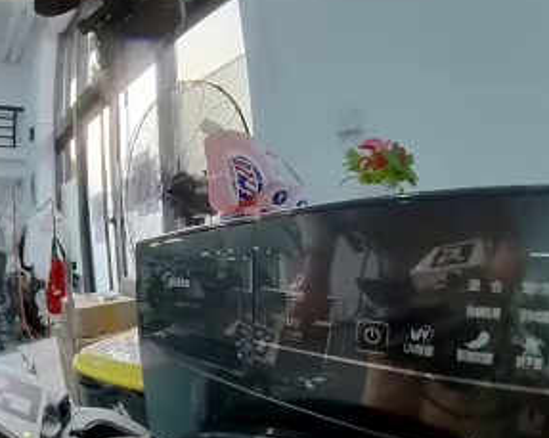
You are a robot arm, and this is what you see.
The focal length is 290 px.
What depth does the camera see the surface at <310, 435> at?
Around 16.4cm

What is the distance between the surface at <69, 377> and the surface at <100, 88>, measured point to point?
Around 267.2cm

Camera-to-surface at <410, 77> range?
Around 88.6cm

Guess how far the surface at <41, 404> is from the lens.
Around 15.4cm

